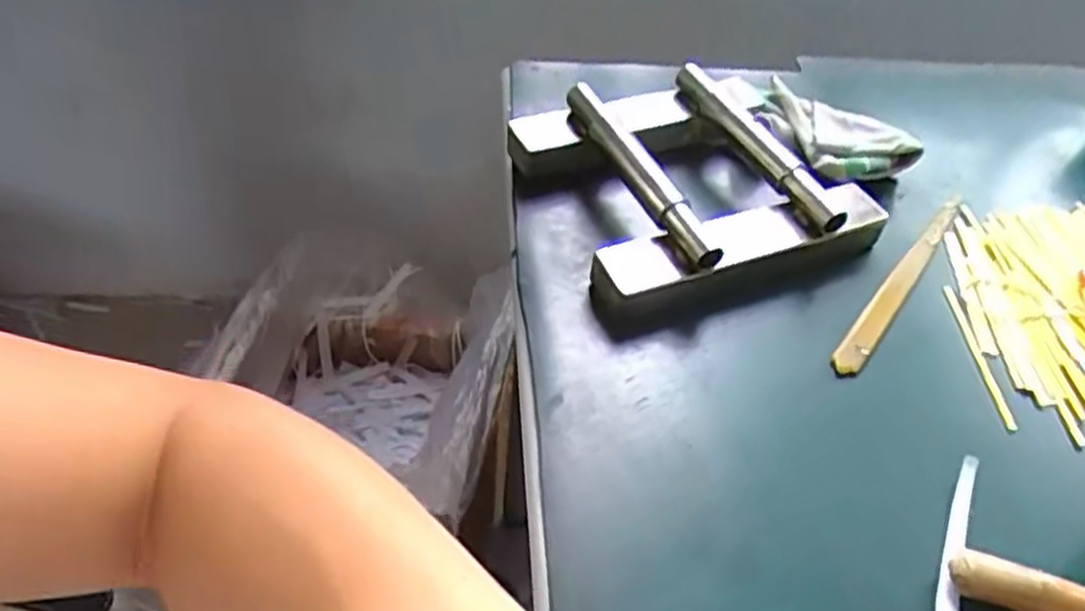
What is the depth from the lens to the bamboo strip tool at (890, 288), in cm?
51.7
